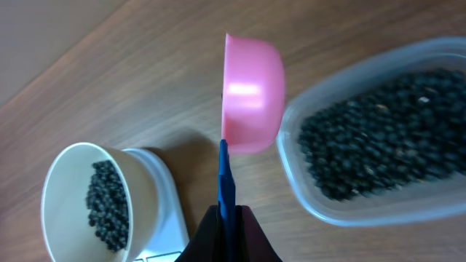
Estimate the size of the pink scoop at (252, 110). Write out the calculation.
Real span ≈ 6.2 cm
Edges: (250, 153), (256, 40)
Span in pixels = √((256 - 250)² + (153 - 40)²) = 113 px
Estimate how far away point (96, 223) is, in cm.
32.5
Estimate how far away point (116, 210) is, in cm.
30.5
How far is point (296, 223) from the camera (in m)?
0.269
